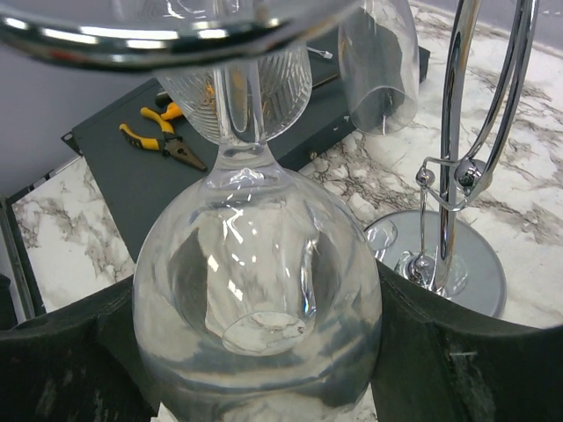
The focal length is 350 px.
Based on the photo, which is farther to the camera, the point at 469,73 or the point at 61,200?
the point at 61,200

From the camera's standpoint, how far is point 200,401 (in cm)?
7.4

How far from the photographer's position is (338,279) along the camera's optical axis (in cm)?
7.6

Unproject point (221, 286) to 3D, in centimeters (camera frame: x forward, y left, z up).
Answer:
(7.7, 1.4, -1.6)

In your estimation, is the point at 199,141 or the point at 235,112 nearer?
the point at 235,112

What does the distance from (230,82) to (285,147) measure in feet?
1.063

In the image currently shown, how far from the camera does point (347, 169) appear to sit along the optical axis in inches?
16.83

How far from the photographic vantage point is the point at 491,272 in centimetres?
31.0

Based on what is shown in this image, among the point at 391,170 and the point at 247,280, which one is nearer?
the point at 247,280

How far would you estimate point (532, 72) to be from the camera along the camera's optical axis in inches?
17.46

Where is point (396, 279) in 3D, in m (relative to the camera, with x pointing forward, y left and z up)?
(0.107, -0.035, -0.020)

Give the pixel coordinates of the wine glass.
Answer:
(259, 308)

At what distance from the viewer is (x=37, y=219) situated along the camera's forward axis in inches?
19.83

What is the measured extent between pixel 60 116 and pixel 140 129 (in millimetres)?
177

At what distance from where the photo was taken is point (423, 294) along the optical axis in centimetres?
9.4

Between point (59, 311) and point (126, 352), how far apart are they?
2.0 centimetres

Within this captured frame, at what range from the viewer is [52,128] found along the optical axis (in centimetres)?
55.1

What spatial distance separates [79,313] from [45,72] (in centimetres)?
56.3
